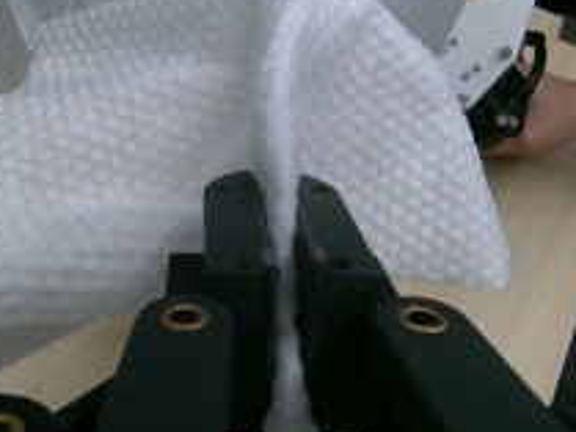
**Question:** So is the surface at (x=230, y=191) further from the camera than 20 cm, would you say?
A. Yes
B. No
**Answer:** B

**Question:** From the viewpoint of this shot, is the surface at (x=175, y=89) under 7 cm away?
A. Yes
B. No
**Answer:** B

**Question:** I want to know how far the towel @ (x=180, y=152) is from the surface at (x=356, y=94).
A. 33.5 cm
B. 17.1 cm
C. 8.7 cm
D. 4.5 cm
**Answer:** D

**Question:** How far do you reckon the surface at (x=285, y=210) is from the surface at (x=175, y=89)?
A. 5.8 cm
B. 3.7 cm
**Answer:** A

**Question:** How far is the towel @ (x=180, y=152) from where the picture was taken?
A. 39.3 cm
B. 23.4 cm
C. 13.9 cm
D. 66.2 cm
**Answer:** C

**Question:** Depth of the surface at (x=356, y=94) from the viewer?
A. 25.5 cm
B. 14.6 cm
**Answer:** B

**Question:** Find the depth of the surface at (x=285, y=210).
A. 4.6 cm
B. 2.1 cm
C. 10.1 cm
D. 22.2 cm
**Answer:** C

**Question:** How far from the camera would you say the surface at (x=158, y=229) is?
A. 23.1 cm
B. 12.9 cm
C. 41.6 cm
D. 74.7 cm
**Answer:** B

